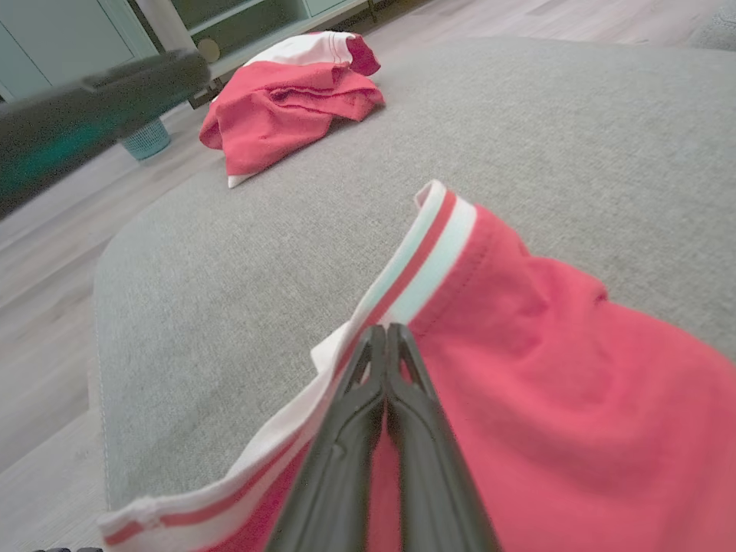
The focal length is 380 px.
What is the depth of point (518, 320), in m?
0.104
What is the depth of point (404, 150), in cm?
24.7
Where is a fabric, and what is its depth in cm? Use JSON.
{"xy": [300, 85], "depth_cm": 30.2}
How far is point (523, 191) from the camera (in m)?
0.182
